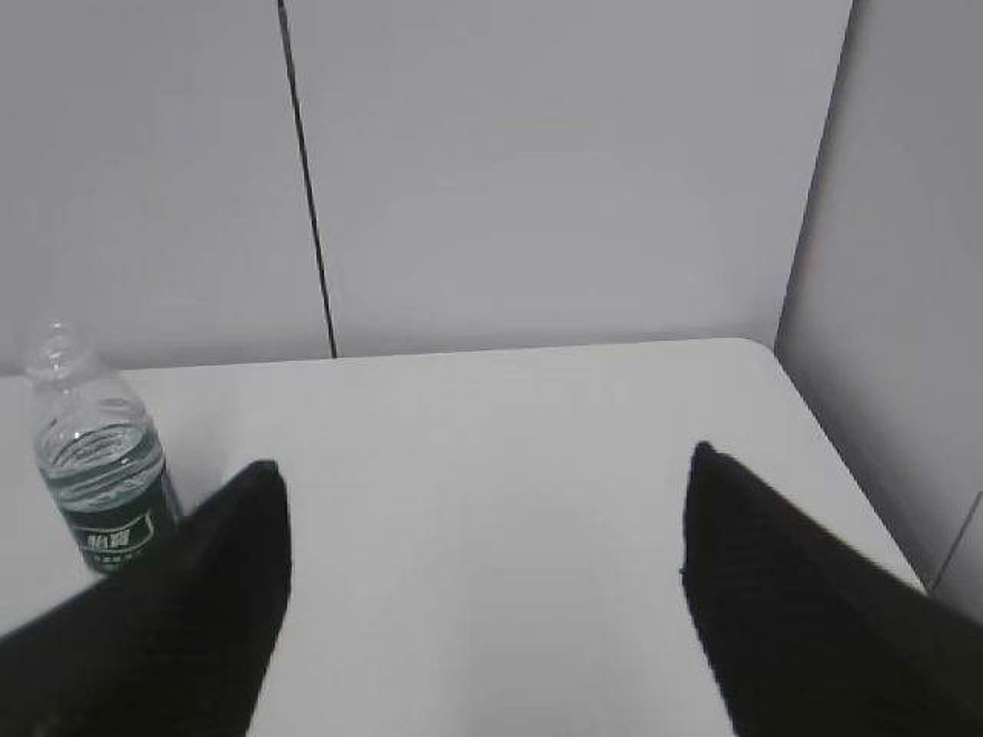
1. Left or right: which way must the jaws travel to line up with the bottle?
Left, I think.
